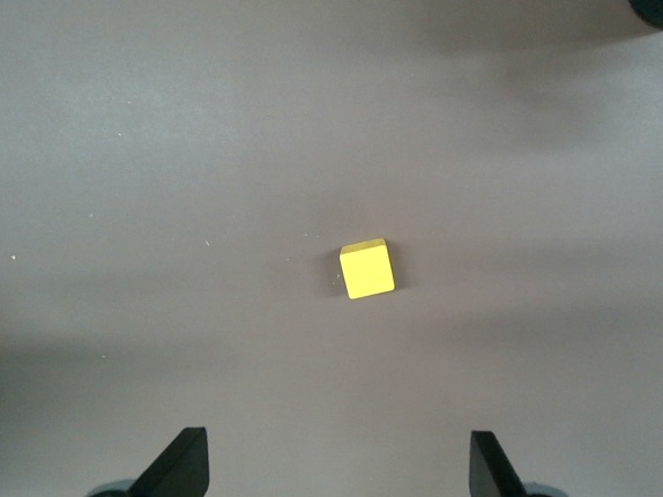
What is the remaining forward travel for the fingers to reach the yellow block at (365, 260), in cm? About 30.5 centimetres.
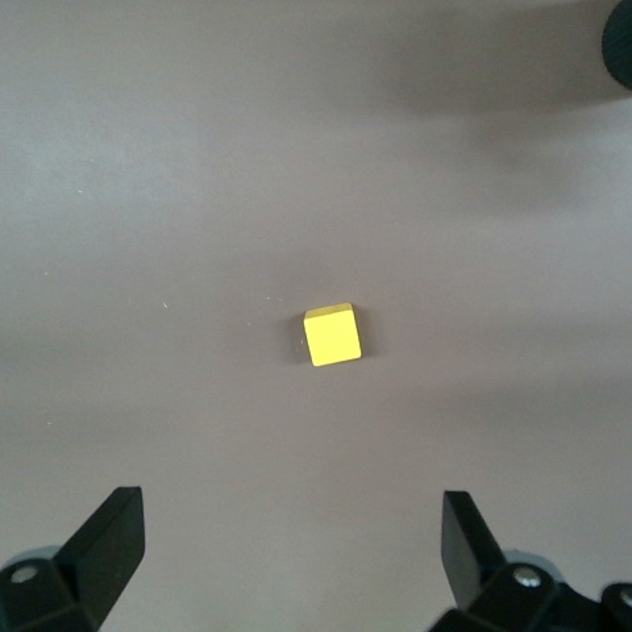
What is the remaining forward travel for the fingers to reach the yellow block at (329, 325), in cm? About 34.0 centimetres.
